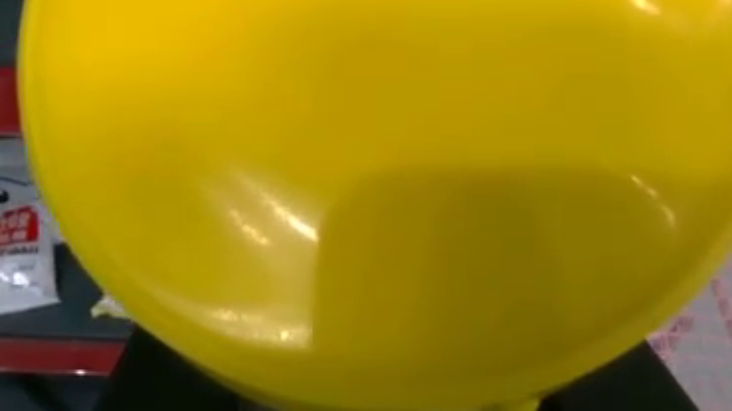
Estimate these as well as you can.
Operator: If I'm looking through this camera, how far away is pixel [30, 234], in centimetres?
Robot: 72.0
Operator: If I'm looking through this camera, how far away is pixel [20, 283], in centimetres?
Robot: 70.6
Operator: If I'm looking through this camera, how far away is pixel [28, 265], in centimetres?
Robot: 71.2
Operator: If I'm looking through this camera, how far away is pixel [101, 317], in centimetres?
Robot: 71.6
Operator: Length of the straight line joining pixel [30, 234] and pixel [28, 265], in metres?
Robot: 0.036
